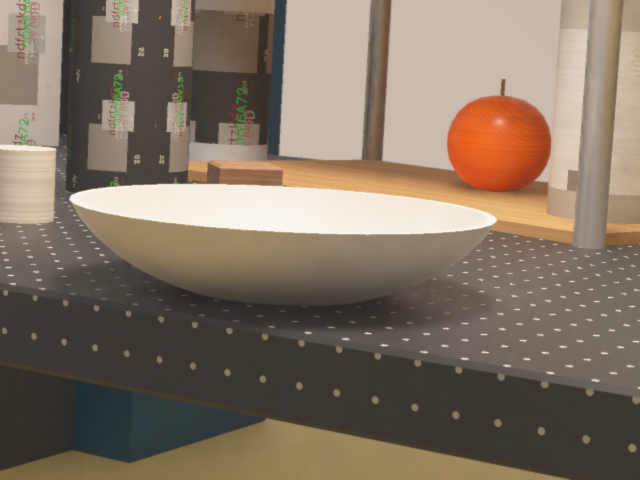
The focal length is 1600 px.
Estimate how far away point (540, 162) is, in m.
0.967
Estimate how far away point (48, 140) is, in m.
1.236
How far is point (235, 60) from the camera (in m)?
1.140
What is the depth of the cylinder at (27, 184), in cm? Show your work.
True span ~ 3.6 cm
Opposite edges: (27, 222), (28, 146)
Apparent span = sqrt((28 - 27)**2 + (222 - 146)**2) = 76 px
Distance = focal length * true span / apparent span = 1600 * 3.6 / 76 = 75.8 cm
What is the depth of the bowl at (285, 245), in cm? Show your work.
True span ~ 13.1 cm
Opposite edges: (96, 236), (466, 255)
Apparent span = sqrt((466 - 96)**2 + (255 - 236)**2) = 370 px
Distance = focal length * true span / apparent span = 1600 * 13.1 / 370 = 56.6 cm
